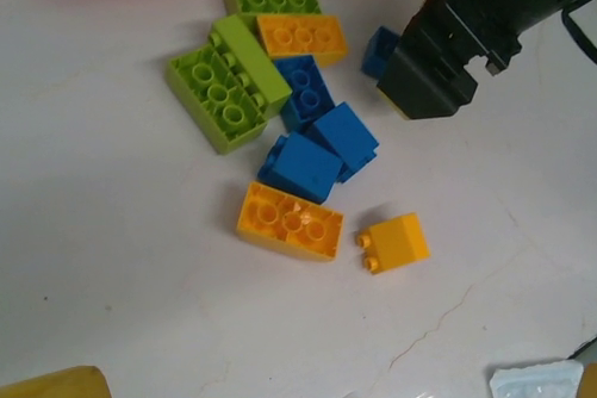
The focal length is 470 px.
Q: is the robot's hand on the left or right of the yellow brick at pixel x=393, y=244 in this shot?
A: left
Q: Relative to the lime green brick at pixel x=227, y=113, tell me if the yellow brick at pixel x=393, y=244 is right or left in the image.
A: right
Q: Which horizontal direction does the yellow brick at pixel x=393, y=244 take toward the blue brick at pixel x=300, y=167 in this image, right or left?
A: left
